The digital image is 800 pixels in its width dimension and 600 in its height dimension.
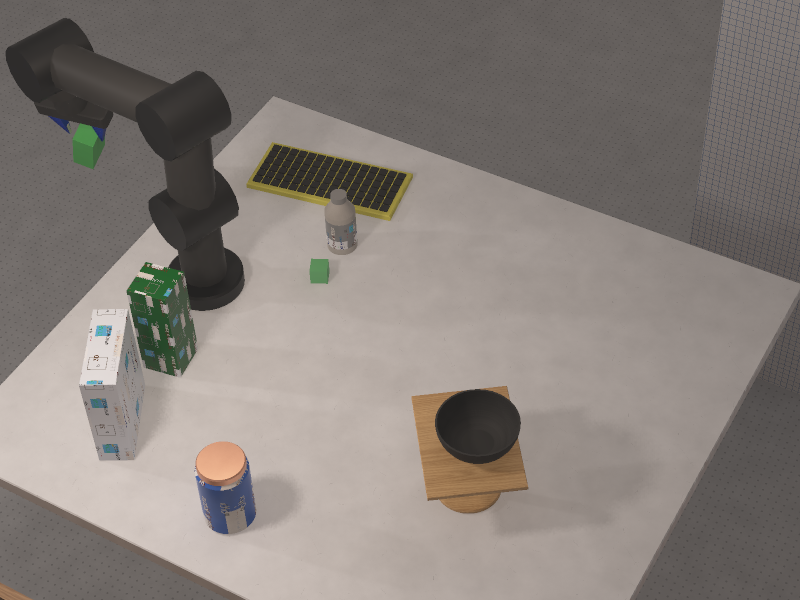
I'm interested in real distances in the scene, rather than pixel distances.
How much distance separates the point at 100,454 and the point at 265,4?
2475 millimetres

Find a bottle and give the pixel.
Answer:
[340, 224]

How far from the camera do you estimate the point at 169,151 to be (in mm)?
2674

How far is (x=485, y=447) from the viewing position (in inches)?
101.40

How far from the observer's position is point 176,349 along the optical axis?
9.233ft

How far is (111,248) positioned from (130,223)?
0.327 ft

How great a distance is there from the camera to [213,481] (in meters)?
2.530

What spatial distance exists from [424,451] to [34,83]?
3.112 ft

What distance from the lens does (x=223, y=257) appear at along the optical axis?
295.7 centimetres

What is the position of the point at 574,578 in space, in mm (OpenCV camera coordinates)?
(275, 439, 2556)

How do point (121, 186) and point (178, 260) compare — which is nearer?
point (178, 260)

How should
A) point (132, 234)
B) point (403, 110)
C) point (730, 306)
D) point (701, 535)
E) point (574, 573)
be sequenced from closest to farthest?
point (574, 573) < point (730, 306) < point (701, 535) < point (132, 234) < point (403, 110)

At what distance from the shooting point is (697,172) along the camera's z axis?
14.273 ft

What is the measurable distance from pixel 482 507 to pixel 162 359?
2.068 ft

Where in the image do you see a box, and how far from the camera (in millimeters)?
[112, 384], 2597 millimeters

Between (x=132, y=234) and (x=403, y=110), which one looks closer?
(x=132, y=234)

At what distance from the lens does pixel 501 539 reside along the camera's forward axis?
261.0 cm

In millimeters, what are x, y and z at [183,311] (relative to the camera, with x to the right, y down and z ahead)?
(-374, 20, 2803)

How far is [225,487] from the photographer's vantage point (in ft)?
8.334
